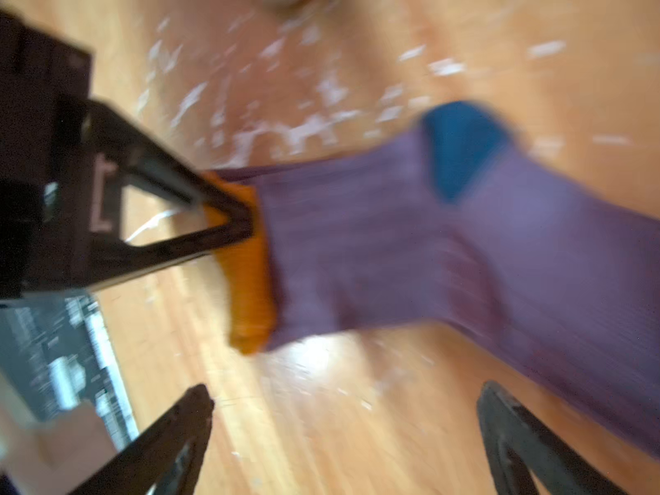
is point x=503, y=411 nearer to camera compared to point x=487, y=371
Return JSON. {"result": true}
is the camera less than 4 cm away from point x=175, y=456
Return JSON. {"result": false}
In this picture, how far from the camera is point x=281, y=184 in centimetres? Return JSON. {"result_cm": 16.6}
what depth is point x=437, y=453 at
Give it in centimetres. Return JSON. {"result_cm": 14.8}
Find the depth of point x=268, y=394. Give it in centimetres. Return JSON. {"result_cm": 17.5}
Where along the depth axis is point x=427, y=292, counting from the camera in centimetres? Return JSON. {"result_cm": 14.6}
